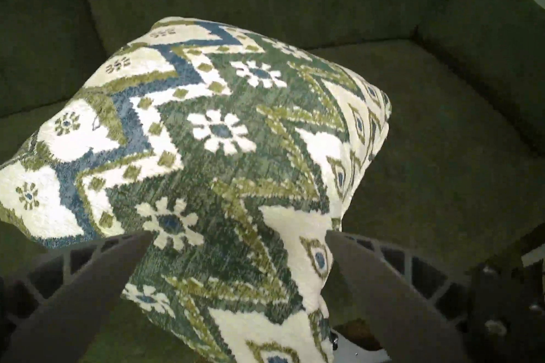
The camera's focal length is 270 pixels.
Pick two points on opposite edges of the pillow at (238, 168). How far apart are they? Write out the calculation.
True size ≈ 33.3 cm
Edges: (142, 310), (315, 55)
Size in the image = sqrt((315 - 142)^2 + (310 - 55)^2) = 308 px
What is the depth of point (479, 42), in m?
0.50
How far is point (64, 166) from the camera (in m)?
0.23
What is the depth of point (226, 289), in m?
0.19
